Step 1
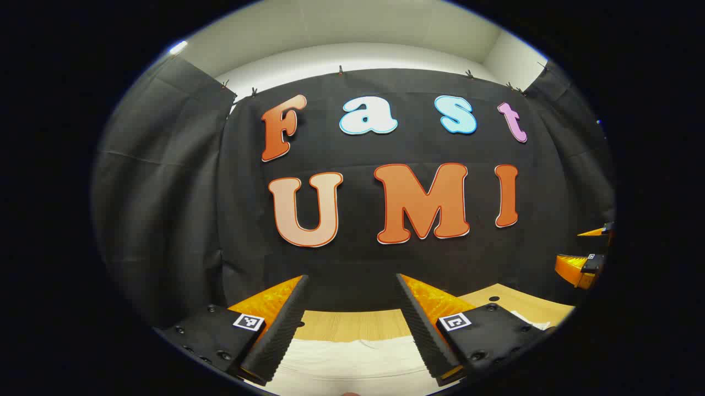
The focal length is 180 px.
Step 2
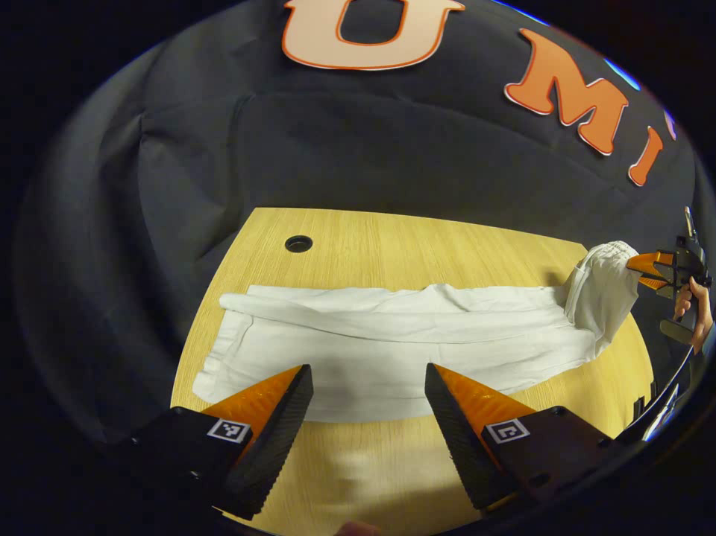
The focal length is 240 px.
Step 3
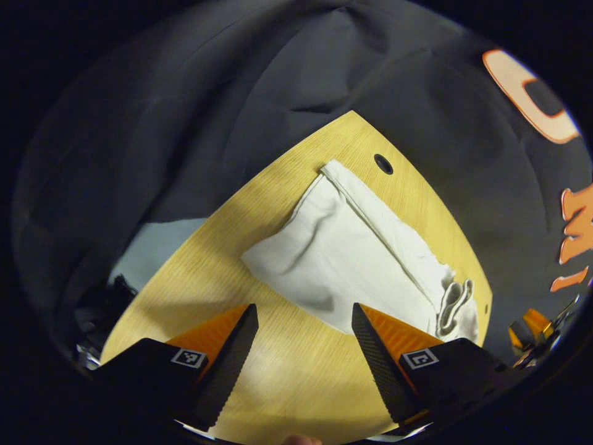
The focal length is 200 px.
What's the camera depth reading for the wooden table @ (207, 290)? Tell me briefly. Depth: 14.9 centimetres.
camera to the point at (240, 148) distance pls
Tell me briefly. Somewhere near 43.8 centimetres.
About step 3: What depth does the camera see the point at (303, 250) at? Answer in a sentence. That's 20.0 centimetres.
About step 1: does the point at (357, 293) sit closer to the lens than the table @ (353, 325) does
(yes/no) No
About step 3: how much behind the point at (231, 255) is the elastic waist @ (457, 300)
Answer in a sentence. I'd say 11.7 centimetres.
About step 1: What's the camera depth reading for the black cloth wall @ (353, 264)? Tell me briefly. Depth: 70.3 centimetres.
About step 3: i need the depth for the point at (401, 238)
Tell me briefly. Depth: 29.9 centimetres.
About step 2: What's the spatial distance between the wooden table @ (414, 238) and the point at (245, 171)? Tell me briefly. Close to 45.7 centimetres.
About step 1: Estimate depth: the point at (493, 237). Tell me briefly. Close to 55.8 centimetres.
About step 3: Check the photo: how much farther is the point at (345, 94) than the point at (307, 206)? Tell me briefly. Approximately 11.7 centimetres.
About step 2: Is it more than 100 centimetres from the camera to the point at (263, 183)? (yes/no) No
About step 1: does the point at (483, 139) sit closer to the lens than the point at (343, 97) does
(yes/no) Yes
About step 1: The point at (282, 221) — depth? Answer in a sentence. I'd say 71.8 centimetres.
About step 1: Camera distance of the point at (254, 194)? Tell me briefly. Close to 73.0 centimetres.
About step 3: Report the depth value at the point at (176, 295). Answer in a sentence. I'd say 13.5 centimetres.
